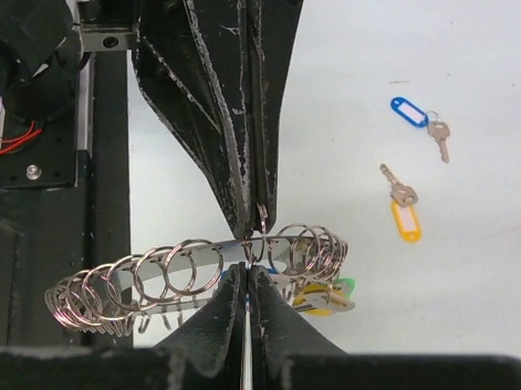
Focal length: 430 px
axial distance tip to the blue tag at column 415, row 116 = 321 mm
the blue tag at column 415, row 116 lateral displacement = right 186 mm
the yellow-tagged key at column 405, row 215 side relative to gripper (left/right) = right
